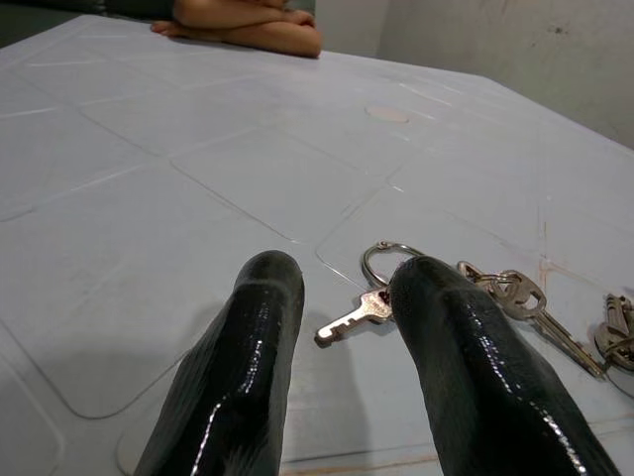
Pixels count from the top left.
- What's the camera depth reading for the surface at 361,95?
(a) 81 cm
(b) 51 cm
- b
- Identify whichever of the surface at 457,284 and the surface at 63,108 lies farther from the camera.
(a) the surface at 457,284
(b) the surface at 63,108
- b
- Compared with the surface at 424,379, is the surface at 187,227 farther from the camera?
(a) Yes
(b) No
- a
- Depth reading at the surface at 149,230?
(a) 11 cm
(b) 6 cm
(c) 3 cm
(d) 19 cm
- d
